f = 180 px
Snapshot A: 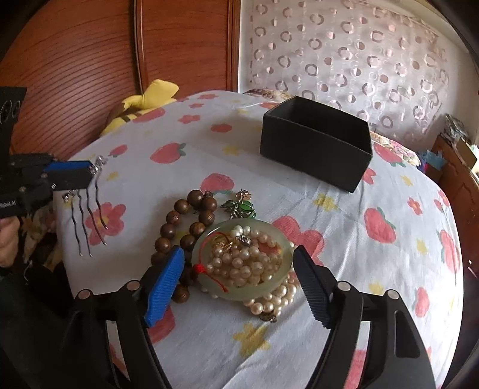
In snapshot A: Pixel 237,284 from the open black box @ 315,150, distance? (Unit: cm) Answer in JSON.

{"answer_cm": 15.4}

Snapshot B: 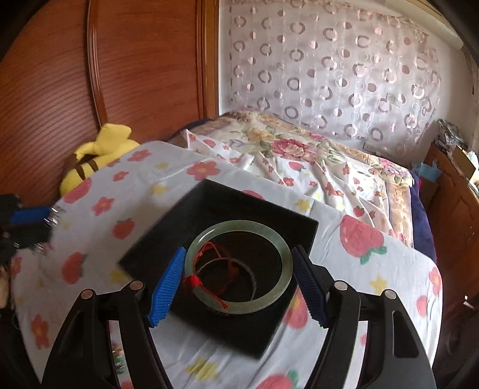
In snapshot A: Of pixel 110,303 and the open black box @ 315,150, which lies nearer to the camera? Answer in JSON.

{"answer": "pixel 110,303"}

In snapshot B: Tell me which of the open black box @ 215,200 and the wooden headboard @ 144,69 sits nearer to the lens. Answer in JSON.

{"answer": "open black box"}

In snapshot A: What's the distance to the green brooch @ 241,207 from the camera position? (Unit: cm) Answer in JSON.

{"answer_cm": 16.0}

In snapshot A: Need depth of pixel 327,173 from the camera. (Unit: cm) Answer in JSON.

{"answer_cm": 19.0}

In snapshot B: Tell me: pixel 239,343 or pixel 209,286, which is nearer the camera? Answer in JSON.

{"answer": "pixel 239,343"}

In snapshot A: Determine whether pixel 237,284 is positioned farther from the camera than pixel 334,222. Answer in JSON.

{"answer": false}

